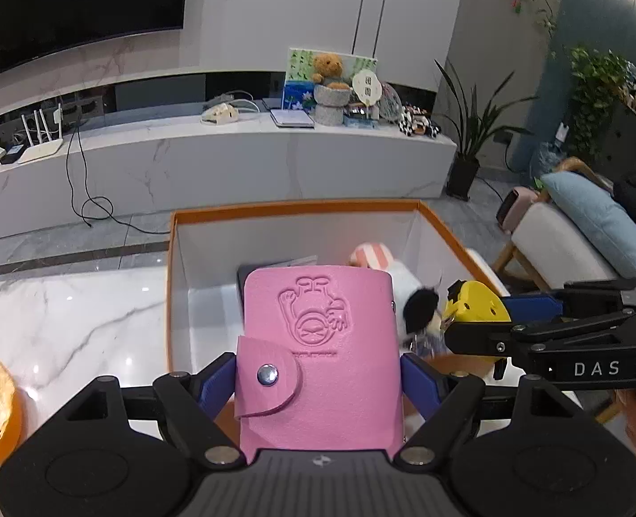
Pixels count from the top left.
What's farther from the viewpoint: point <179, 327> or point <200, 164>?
Point <200, 164>
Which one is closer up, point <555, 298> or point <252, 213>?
Point <555, 298>
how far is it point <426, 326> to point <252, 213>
Around 8.2 in
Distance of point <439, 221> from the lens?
Around 14.6 in
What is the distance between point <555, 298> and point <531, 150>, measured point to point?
Around 87.8 in
